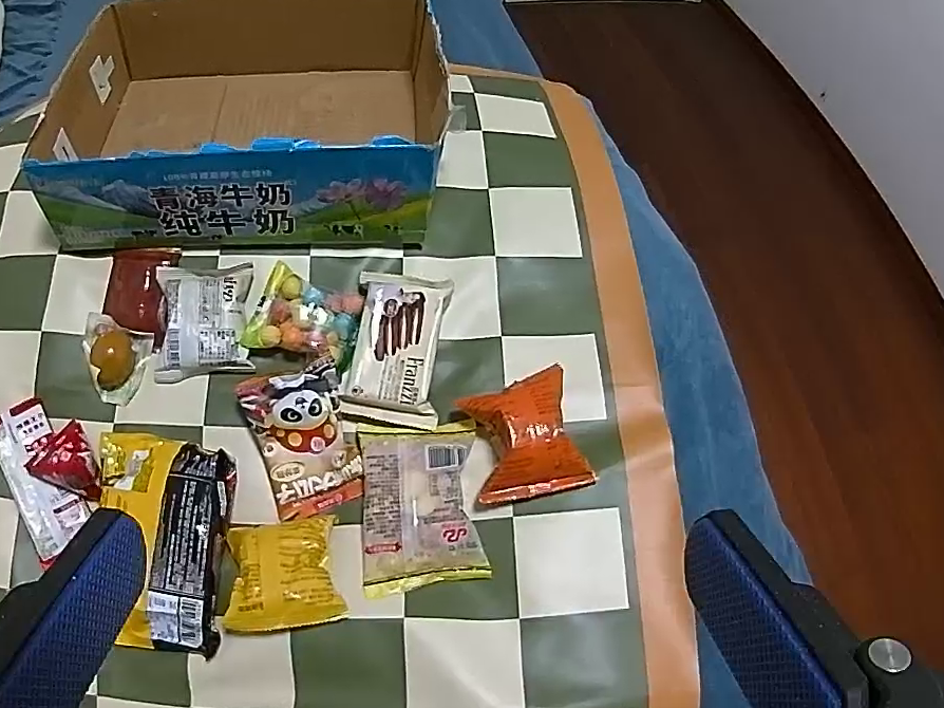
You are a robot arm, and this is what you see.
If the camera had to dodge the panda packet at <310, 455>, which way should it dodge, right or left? right
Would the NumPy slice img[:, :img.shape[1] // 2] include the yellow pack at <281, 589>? yes
